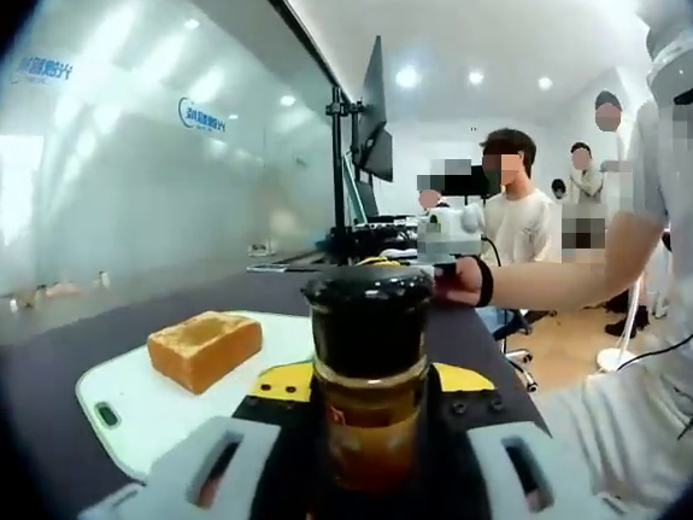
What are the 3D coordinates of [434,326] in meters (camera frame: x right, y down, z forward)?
(0.102, 0.078, 0.279)

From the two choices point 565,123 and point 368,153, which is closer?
point 368,153

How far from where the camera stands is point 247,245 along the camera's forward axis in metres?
1.007

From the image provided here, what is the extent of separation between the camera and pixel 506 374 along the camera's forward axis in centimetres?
15.9

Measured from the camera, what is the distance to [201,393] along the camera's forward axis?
0.159m

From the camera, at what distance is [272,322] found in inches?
12.88

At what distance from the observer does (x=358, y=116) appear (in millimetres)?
977

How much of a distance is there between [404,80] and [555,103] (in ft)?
5.884

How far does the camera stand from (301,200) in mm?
1519

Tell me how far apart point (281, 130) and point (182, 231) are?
0.837 m

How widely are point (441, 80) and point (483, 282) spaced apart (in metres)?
2.541

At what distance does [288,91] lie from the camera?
1234 millimetres

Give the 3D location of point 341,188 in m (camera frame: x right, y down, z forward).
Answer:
(-0.021, -0.271, 0.949)

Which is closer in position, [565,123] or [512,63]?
[512,63]

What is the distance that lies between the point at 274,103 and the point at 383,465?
1424 millimetres

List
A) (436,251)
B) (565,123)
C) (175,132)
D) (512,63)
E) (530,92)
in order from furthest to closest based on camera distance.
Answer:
1. (565,123)
2. (530,92)
3. (512,63)
4. (175,132)
5. (436,251)

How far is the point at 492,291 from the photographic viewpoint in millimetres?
330

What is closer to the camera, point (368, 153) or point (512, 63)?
point (368, 153)

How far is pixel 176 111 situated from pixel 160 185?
0.238 meters

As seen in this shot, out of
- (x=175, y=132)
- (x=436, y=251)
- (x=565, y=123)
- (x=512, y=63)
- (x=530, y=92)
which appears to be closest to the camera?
(x=436, y=251)

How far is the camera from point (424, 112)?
266.7 centimetres

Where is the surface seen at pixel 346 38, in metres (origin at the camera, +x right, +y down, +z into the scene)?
(-0.049, -1.695, 1.402)

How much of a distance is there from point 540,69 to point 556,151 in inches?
52.94
